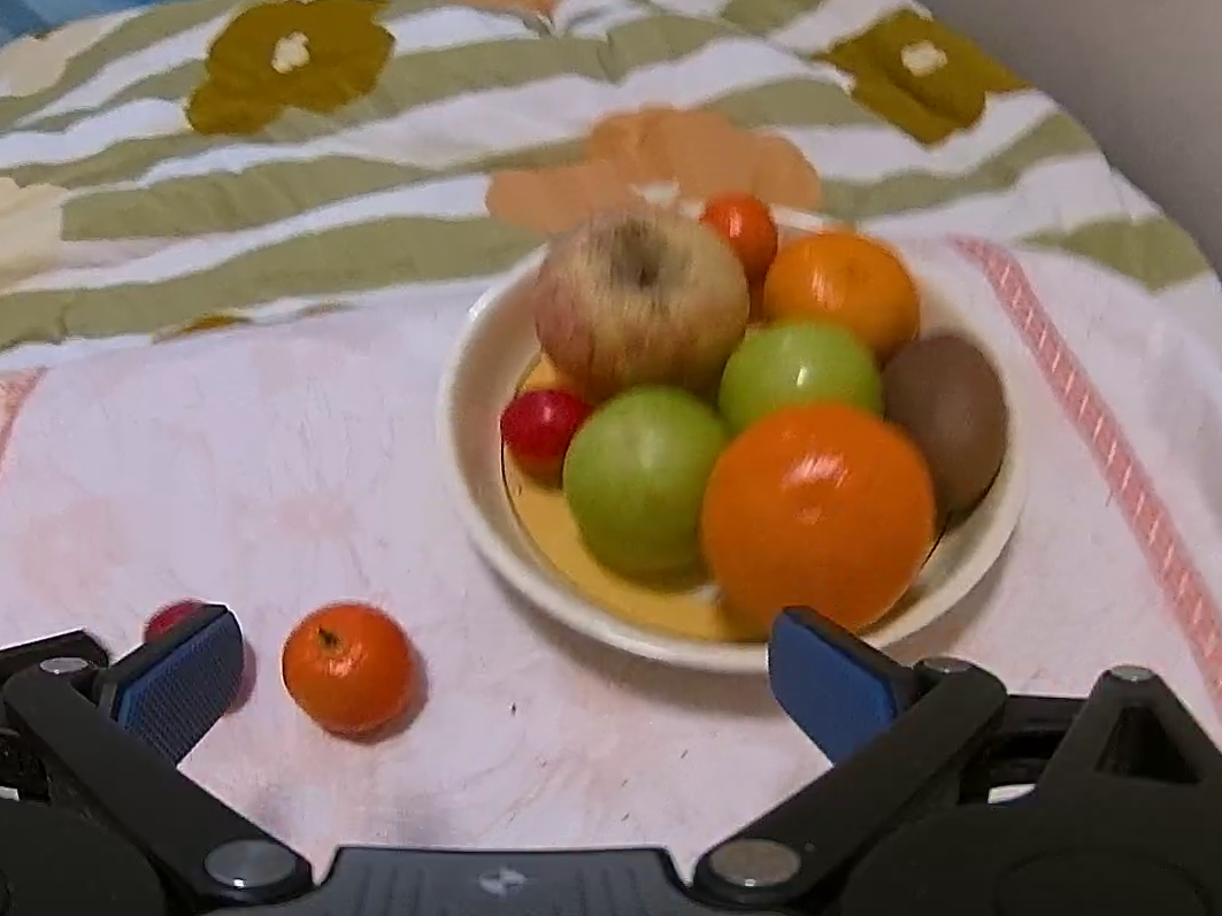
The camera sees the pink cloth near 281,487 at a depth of 31.1 centimeters.
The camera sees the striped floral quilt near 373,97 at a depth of 81.3 centimeters.
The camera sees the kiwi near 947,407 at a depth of 24.2 centimeters.
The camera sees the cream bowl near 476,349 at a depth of 30.5 centimeters.
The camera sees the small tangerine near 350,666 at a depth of 23.1 centimeters.
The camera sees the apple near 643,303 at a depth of 26.4 centimeters.
